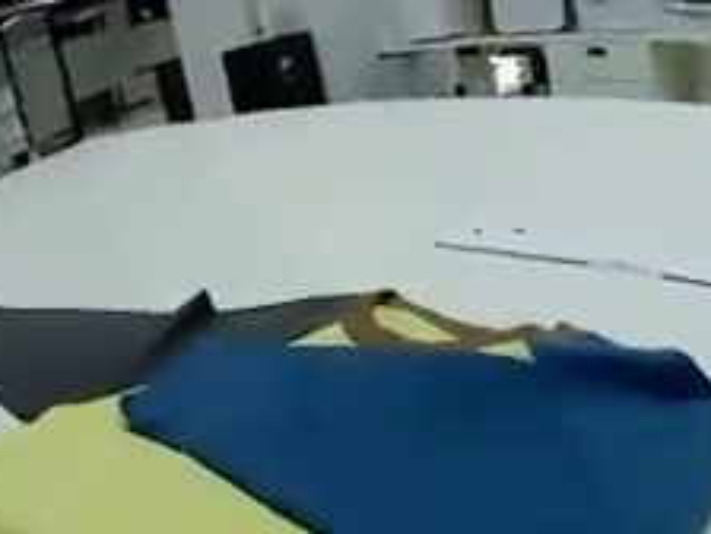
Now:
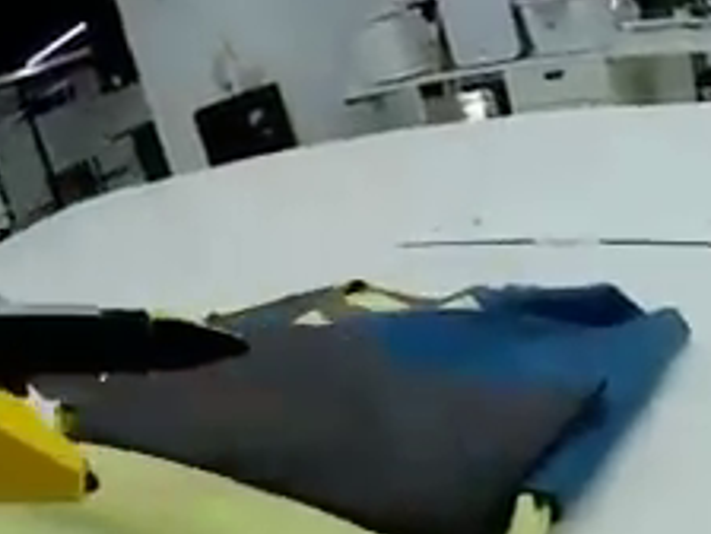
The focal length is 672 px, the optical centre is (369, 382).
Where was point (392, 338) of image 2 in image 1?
[436, 382]
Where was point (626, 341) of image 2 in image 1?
[701, 426]
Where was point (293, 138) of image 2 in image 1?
[322, 91]
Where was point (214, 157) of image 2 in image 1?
[239, 103]
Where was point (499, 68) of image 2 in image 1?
[541, 39]
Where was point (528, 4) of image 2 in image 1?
out of view
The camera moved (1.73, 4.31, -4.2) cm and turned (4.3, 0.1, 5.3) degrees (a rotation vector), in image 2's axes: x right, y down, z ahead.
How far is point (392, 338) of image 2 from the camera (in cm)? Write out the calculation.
In image 1: (436, 382)
Lens distortion: small
With the camera's turn undone = (436, 382) rotated by (-4.3, -0.1, -5.3) degrees = (437, 426)
Shift in y = 426 - 338 = 88 px
Pixels from centre = 426 - 382 = 44 px
Depth = (focal length * move down - pixels from centre * move ahead) / shift = (672 * 4.31 - 44 * (-4.2)) / 88 = (2896.32 - (-184.8)) / 88 = 3081.12 / 88 = 35.0 cm
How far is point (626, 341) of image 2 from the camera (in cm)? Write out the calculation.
In image 1: (701, 426)
Lens distortion: too large to triangulate
Depth: about 29.8 cm
